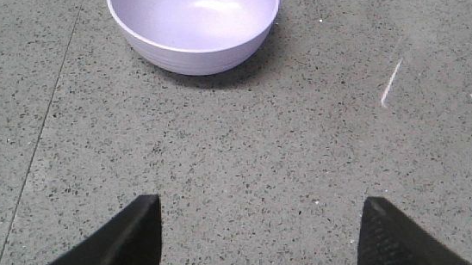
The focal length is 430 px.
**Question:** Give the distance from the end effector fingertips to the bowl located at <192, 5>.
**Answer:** Straight-line range from the fingertips to the bowl located at <192, 5>: 31.1 cm.

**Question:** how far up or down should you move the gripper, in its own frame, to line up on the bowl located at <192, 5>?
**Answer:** The up/down offset of the bowl located at <192, 5> from the tool axis, in gripper coordinates, is 2.8 cm up.

